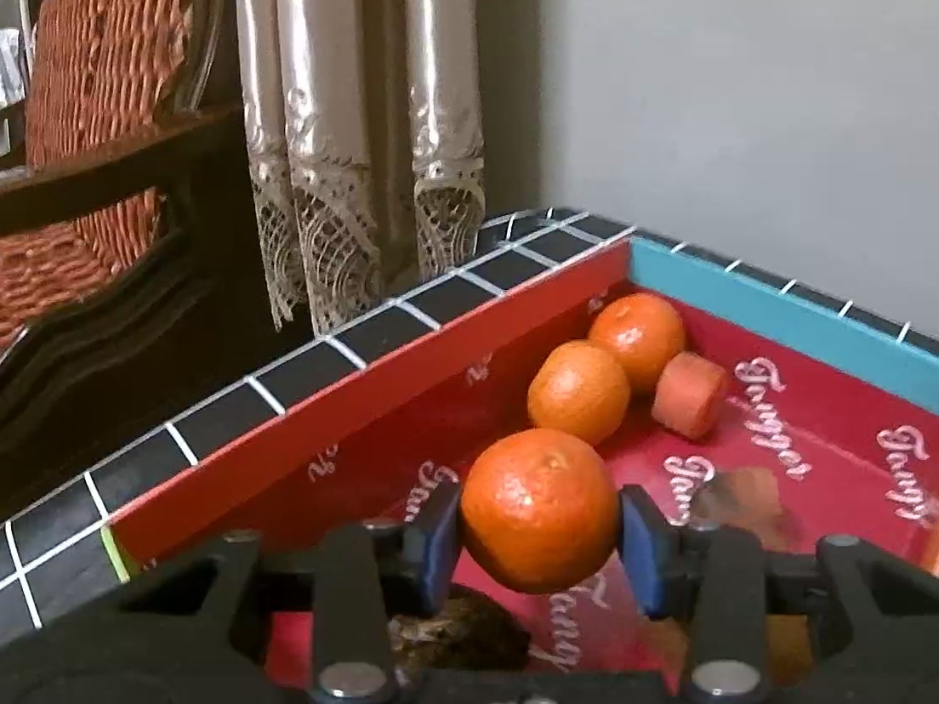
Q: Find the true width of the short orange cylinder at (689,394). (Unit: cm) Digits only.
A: 2.6
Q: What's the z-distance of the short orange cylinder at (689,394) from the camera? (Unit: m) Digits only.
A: 0.236
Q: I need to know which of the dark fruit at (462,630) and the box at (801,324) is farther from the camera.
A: box
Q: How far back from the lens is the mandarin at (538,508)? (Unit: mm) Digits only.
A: 113
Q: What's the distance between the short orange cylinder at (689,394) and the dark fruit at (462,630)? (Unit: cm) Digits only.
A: 12.9
